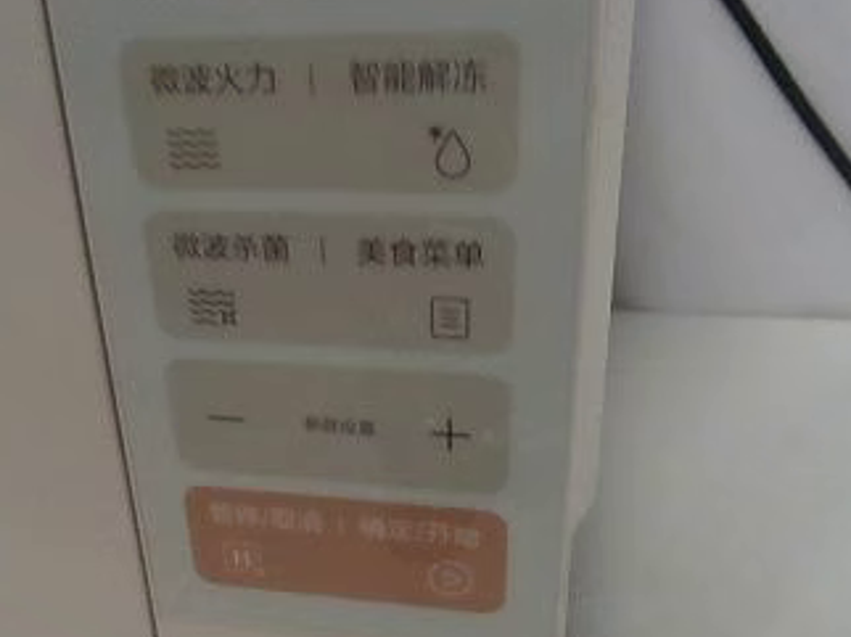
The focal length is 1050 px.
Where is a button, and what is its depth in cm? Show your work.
Position in the image: (426, 432)
Opposite edges: (173, 418), (506, 435)
Apparent size = sqrt((506 - 173)^2 + (435 - 418)^2) = 333 px
Actual size: about 5.8 cm
Depth = focal length * actual size / apparent size = 1050 * 5.8 / 333 = 18.3 cm
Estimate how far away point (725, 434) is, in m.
0.377
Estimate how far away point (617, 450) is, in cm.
37.4
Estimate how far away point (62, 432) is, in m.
0.192
